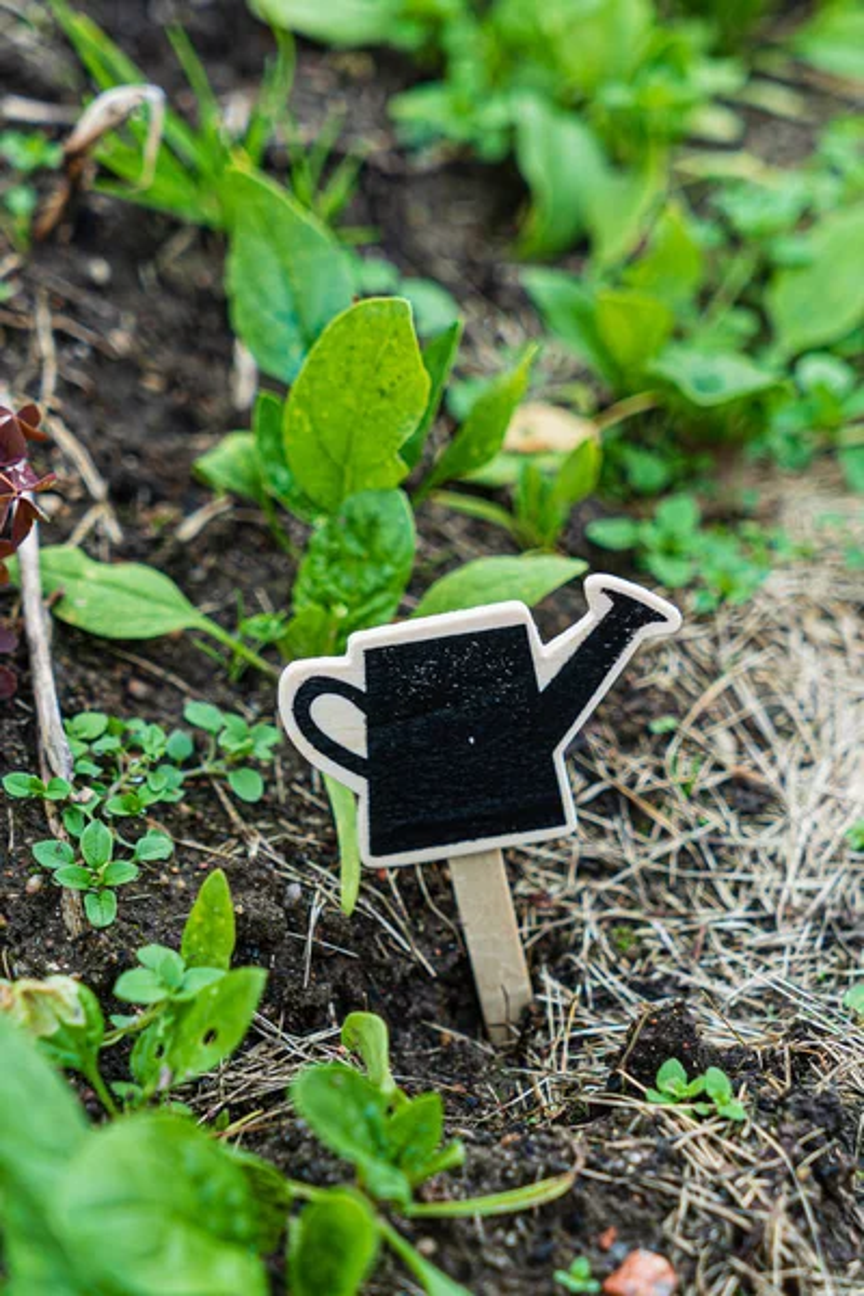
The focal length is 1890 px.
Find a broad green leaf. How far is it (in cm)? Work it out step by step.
Location: (279, 273)
Endpoints: (258, 173), (292, 381)
Size in the image = √((292 − 258)² + (381 − 173)²) = 211 px
Actual size ≈ 4.8 cm
Depth = focal length × actual size / size in the image = 1890 × 4.8 / 211 = 43.0 cm
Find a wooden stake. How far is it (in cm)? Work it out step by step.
Location: (491, 940)
Endpoints: (476, 854), (508, 1037)
Size in the image = √((508 − 476)² + (1037 − 854)²) = 186 px
Actual size ≈ 3.7 cm
Depth = focal length × actual size / size in the image = 1890 × 3.7 / 186 = 37.6 cm
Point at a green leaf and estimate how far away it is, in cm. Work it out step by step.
Location: (357, 402)
Endpoints: (322, 508), (392, 299)
Size in the image = √((392 − 322)² + (508 − 299)²) = 220 px
Actual size ≈ 4.6 cm
Depth = focal length × actual size / size in the image = 1890 × 4.6 / 220 = 39.5 cm
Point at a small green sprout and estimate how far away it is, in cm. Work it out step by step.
Location: (98, 865)
Endpoints: (37, 862), (171, 854)
Size in the image = √((171 − 37)² + (862 − 854)²) = 134 px
Actual size ≈ 2.5 cm
Depth = focal length × actual size / size in the image = 1890 × 2.5 / 134 = 35.3 cm
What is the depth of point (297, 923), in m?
0.379
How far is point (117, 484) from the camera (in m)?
0.460
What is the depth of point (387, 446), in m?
0.402
